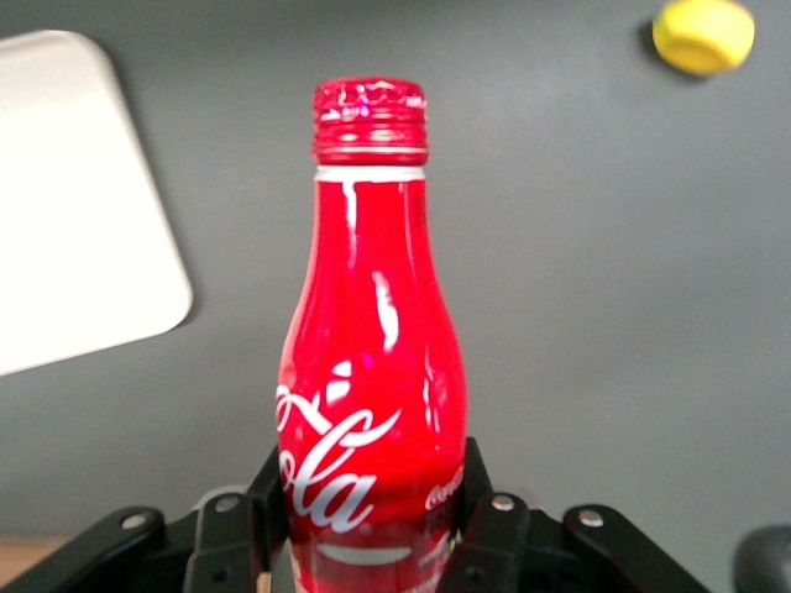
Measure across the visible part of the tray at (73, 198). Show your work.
True size ≈ 27.9 cm
Opposite edges: (97, 46), (97, 350)
Apparent size = 350 − 46 = 304 px
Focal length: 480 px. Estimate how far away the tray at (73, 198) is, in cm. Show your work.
Distance from the camera = focal length × true size ÷ apparent size = 480 × 27.9 ÷ 304 = 44.1 cm
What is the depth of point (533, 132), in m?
0.450
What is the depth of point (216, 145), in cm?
43.5
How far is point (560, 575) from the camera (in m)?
0.095
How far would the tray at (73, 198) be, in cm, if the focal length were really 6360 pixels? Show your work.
Distance from the camera = focal length × true size ÷ apparent size = 6360 × 27.9 ÷ 304 = 583.7 cm
